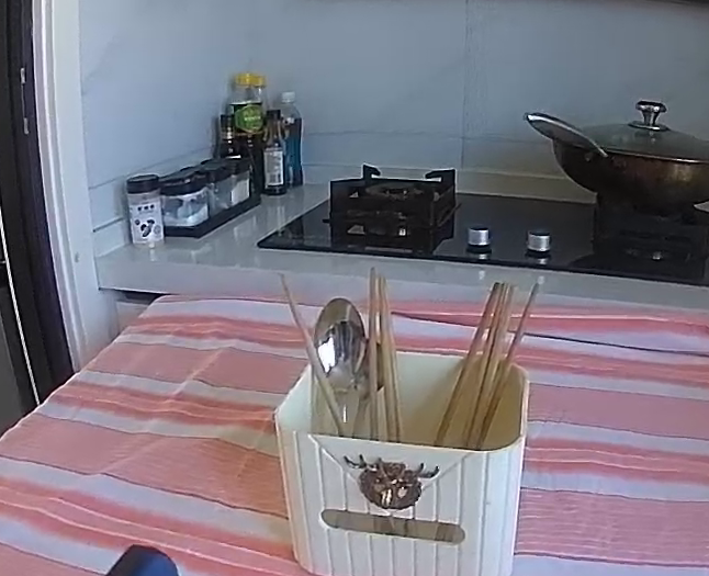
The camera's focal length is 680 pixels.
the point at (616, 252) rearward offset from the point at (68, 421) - 29.5 cm
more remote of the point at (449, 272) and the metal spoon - the point at (449, 272)
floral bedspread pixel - no floral bedspread visible
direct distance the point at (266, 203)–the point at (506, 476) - 98.5 cm
